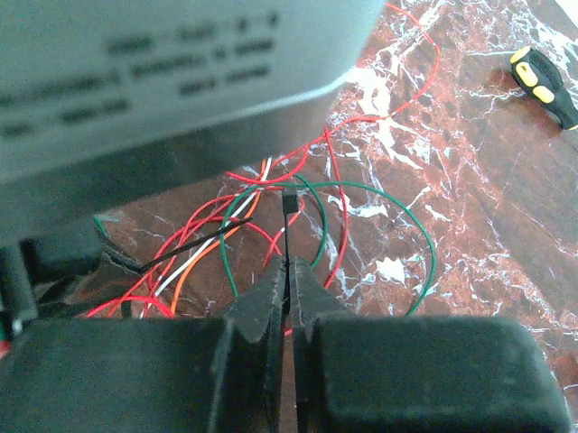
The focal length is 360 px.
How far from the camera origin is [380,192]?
23.1 centimetres

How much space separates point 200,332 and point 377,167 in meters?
0.217

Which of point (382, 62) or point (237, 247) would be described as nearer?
point (237, 247)

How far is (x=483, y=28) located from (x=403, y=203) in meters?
0.207

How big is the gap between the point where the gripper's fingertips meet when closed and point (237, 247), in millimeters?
48

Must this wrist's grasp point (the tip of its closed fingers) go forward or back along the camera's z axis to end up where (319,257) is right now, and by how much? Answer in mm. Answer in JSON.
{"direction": "forward", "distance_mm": 54}

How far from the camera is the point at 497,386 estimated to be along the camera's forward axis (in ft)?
0.098

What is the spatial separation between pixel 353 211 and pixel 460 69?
0.171 m

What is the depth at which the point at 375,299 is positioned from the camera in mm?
209

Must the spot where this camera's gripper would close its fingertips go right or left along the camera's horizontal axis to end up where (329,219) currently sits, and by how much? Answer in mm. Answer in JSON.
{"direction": "right", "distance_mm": 28}

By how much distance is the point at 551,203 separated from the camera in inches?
11.23

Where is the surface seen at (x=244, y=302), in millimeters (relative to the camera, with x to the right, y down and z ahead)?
(-12, 21, 91)

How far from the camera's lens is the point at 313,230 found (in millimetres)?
208

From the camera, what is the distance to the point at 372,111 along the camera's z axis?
0.810 feet

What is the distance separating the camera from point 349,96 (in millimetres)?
243

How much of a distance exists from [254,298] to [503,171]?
0.260 metres

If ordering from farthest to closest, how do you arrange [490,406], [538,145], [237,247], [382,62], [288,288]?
[538,145] → [382,62] → [237,247] → [288,288] → [490,406]

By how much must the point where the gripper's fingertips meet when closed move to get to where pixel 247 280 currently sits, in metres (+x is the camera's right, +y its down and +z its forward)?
(-0.017, 0.014, 0.039)

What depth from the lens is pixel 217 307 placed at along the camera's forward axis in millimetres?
179

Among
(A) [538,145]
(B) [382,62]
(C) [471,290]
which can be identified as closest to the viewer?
(C) [471,290]

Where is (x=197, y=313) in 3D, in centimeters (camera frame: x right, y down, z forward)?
(-4.6, 4.7, 17.5)

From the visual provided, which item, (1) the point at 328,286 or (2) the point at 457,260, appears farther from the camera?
(2) the point at 457,260

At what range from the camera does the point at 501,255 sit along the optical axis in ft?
0.827

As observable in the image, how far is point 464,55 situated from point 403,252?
0.629 feet

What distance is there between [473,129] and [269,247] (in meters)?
0.196

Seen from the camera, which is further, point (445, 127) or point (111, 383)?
point (445, 127)

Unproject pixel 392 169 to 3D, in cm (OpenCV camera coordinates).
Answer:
(6.8, -3.4, 24.0)
